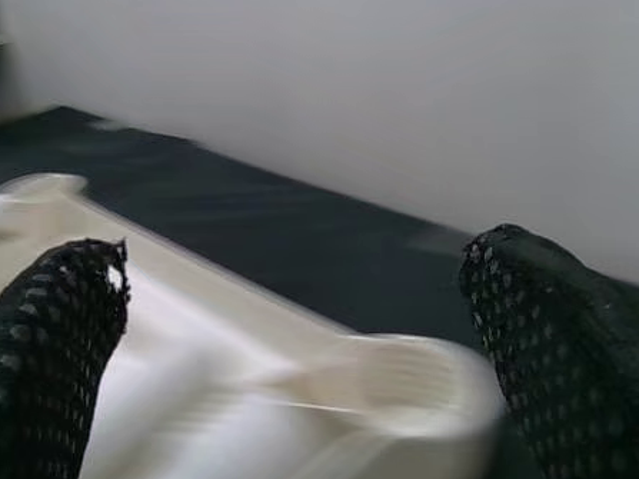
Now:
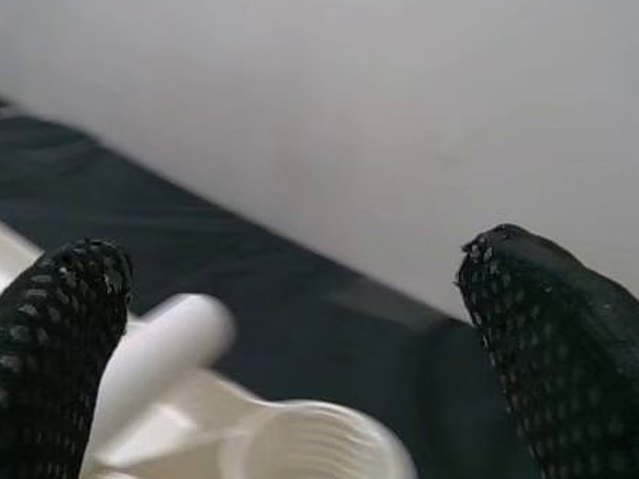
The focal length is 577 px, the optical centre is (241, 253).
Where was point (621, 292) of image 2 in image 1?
on the gripper
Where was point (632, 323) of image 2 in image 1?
on the gripper
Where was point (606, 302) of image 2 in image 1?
on the gripper
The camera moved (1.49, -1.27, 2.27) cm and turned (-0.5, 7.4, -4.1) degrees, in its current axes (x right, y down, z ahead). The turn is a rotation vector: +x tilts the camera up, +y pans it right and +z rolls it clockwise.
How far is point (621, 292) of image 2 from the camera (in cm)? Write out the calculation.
Same point in image 1: it moves with the camera, so can't triangulate
Depth ≈ 7.3 cm
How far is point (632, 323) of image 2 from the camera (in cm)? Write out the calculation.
Same point in image 1: it moves with the camera, so can't triangulate
Depth ≈ 6.7 cm
